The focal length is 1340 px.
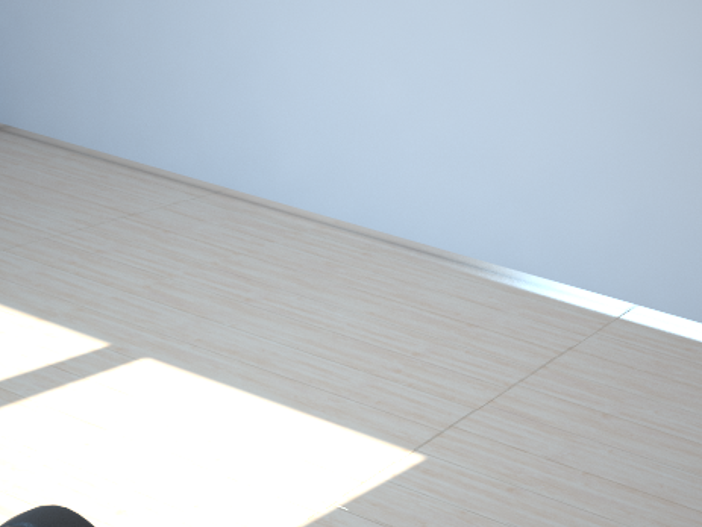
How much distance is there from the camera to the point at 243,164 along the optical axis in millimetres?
7124

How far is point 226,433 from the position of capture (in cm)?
457

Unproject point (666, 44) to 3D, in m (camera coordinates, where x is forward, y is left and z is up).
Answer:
(5.68, -1.35, 0.94)

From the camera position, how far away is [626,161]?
5.90 meters

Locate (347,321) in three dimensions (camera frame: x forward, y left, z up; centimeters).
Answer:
(564, 1, -24)

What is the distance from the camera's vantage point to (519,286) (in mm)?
6251

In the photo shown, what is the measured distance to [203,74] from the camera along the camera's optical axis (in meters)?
7.14

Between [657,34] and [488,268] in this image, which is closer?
[657,34]

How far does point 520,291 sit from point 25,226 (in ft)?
7.57

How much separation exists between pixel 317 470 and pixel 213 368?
85 cm

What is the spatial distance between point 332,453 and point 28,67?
4.13 meters

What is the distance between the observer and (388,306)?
19.2ft

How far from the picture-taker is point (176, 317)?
553 cm

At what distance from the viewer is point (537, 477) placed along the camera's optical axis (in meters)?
4.43

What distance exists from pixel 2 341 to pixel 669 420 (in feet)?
8.19

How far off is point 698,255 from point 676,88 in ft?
2.42

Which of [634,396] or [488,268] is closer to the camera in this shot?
[634,396]

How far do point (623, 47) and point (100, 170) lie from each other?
3.05 meters

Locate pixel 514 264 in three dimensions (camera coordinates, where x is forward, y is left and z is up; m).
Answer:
(6.35, -0.78, 0.00)

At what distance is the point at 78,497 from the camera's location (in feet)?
13.4

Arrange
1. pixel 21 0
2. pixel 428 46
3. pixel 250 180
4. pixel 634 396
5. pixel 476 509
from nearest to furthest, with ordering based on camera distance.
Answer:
pixel 476 509
pixel 634 396
pixel 428 46
pixel 250 180
pixel 21 0

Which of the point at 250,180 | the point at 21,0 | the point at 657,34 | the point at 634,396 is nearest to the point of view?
the point at 634,396

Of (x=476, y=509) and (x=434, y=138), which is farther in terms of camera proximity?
(x=434, y=138)
